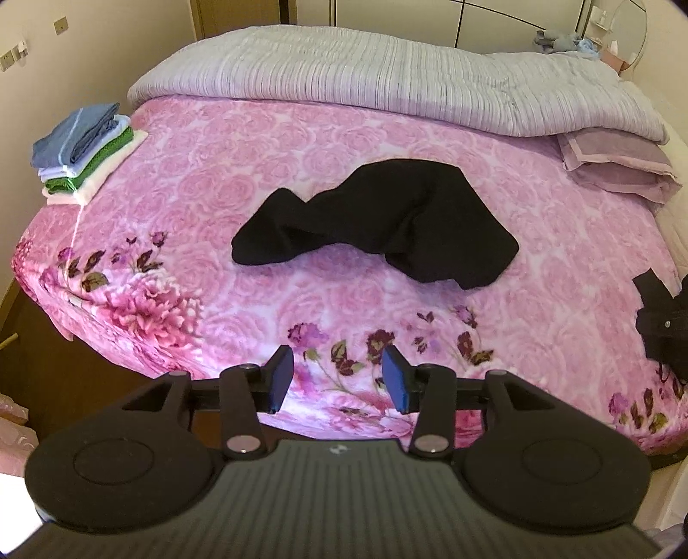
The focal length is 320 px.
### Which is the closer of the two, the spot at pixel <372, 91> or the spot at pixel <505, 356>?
spot at pixel <505, 356>

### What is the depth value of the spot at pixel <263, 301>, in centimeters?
53.5

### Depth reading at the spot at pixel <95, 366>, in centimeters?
105.7

